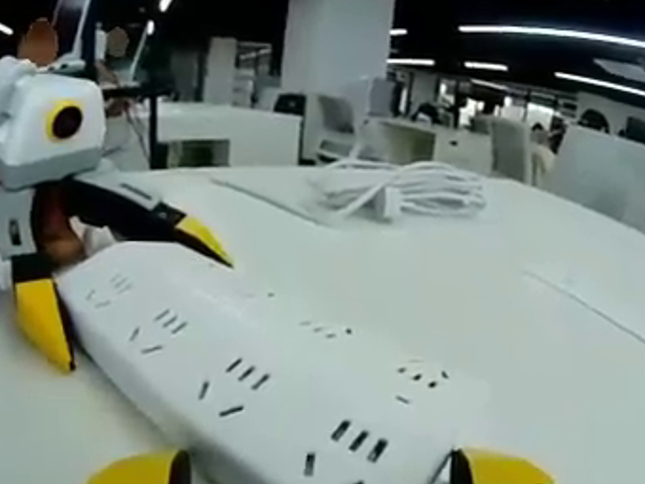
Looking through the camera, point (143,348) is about 14.8 cm away.
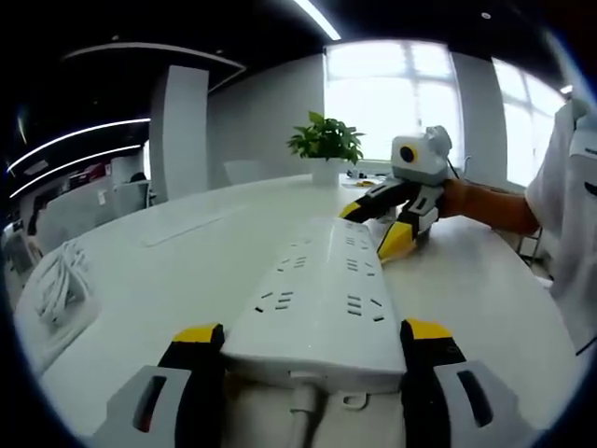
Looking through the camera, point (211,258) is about 20.7 cm away.
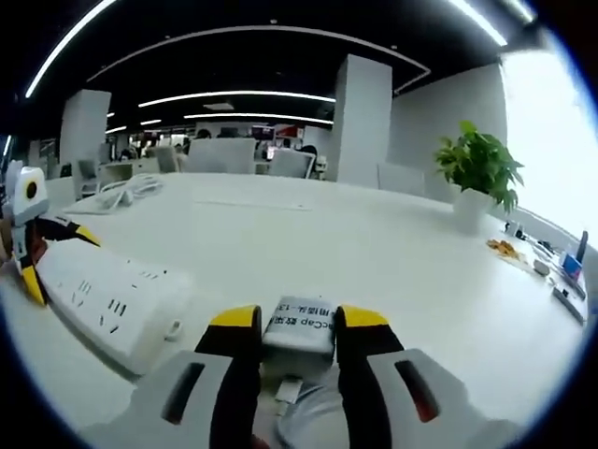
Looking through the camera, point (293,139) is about 484.6 cm away.
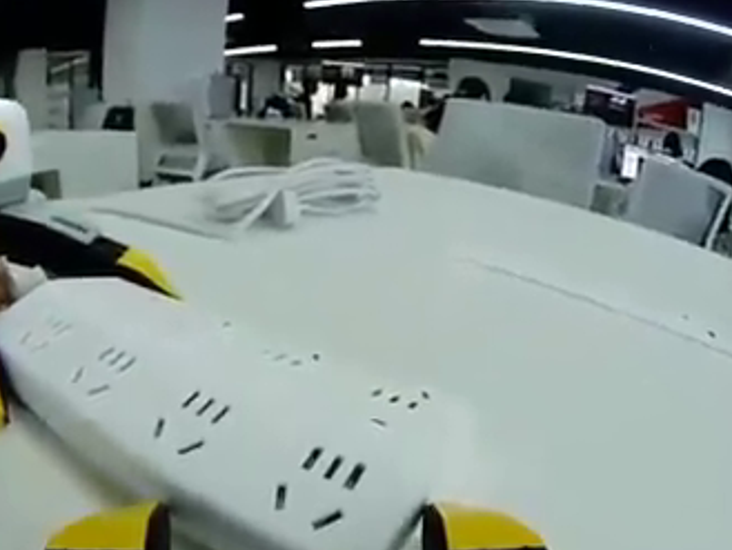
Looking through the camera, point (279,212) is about 46.3 cm away.
